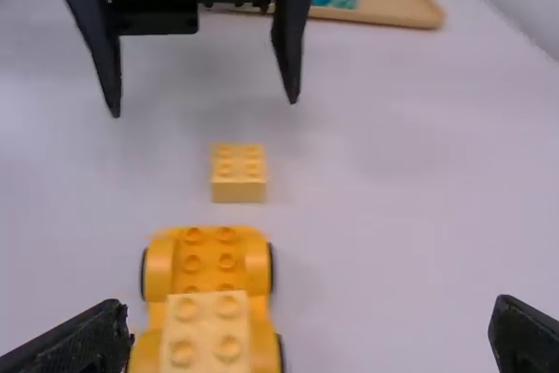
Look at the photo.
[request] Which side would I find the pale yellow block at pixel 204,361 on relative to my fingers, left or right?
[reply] Left
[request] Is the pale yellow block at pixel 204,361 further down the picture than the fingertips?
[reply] Yes
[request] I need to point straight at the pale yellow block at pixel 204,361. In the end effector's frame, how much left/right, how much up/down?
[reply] 3.7 cm left, then 4.3 cm down
